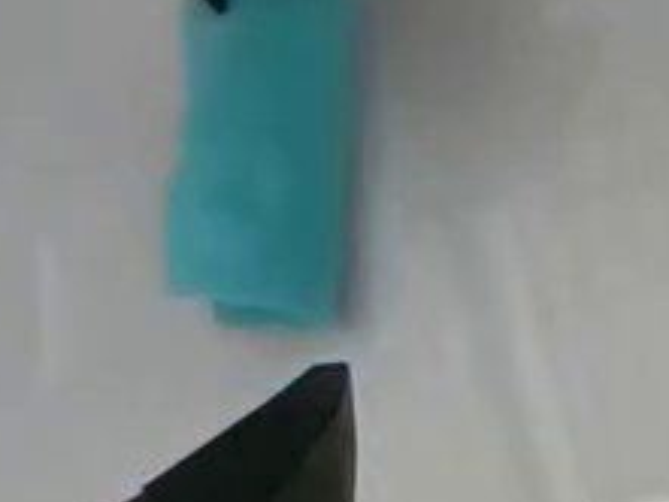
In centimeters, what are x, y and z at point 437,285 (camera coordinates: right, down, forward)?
(4.0, 1.3, 36.9)

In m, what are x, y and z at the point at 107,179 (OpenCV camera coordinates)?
(-0.098, -0.031, 0.444)

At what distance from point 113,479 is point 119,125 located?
6.06 inches

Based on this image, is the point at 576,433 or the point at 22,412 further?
the point at 22,412

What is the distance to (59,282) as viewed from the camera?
44.2 centimetres

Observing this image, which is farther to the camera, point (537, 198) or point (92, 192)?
point (92, 192)

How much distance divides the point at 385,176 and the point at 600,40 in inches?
3.86

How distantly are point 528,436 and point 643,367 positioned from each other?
0.155 ft

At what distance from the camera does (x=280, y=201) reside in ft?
1.20

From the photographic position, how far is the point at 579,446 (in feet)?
1.09

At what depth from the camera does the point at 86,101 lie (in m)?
0.46

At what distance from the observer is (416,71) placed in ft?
1.29

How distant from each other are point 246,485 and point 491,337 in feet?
0.94

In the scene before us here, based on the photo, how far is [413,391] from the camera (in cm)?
36.3

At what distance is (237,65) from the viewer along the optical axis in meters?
0.37

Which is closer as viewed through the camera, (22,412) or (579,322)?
(579,322)

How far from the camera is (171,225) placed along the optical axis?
35.7 centimetres

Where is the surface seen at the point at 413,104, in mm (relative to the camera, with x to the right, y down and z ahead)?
(32, -58, 391)

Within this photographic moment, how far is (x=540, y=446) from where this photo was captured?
33.9 cm

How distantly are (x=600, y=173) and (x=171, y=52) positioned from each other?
20.3 centimetres
